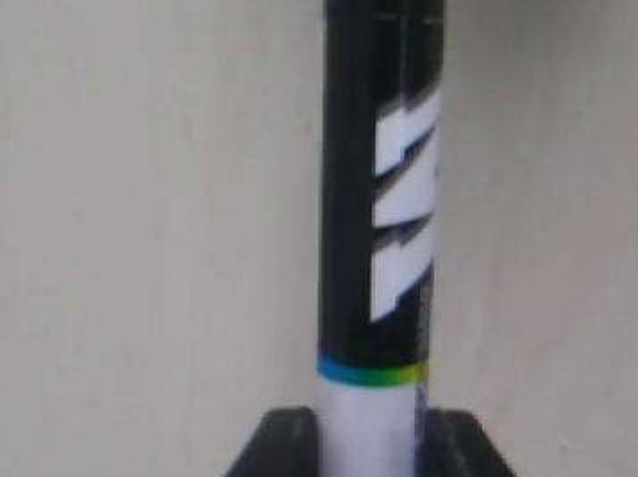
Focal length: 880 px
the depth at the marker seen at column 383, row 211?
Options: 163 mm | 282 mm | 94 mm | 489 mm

94 mm

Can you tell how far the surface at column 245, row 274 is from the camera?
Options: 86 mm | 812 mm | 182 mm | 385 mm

182 mm

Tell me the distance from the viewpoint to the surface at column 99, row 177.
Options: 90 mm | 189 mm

189 mm

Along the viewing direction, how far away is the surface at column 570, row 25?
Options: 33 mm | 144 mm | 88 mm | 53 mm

144 mm

